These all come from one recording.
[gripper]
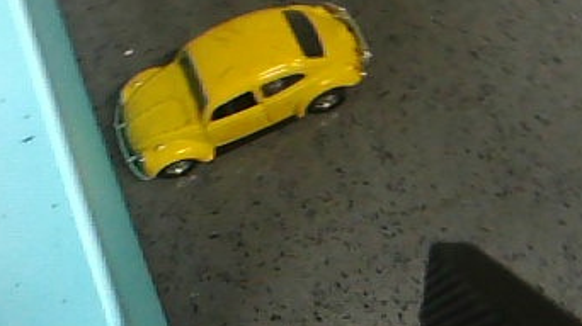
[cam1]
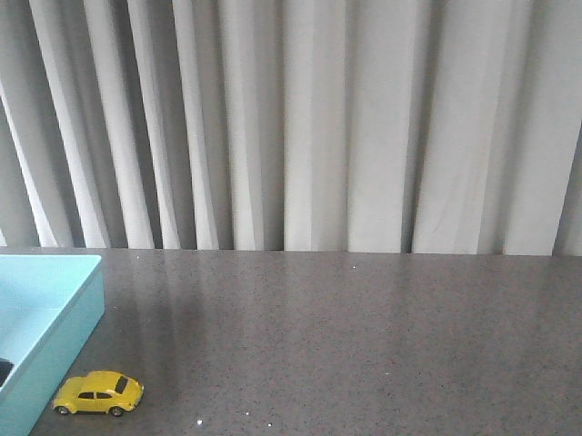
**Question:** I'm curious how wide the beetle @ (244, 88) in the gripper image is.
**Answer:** 0.047 meters.

